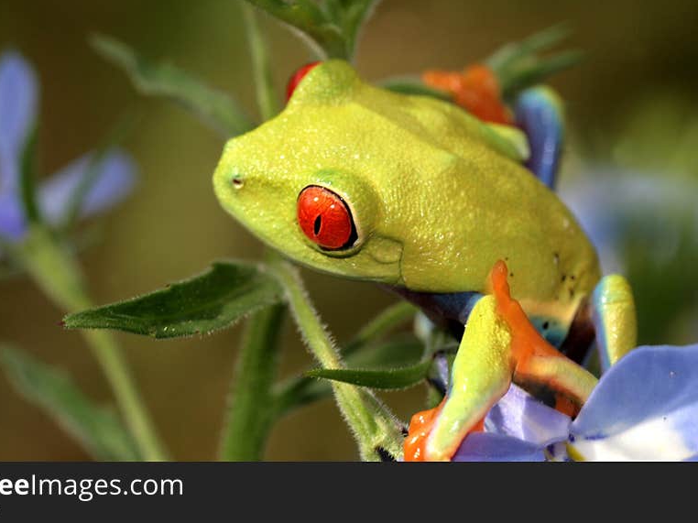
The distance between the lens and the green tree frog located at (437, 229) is 16.2 cm.
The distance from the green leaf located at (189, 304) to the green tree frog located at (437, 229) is 2.8 cm.
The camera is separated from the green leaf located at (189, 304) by 16.7 cm.
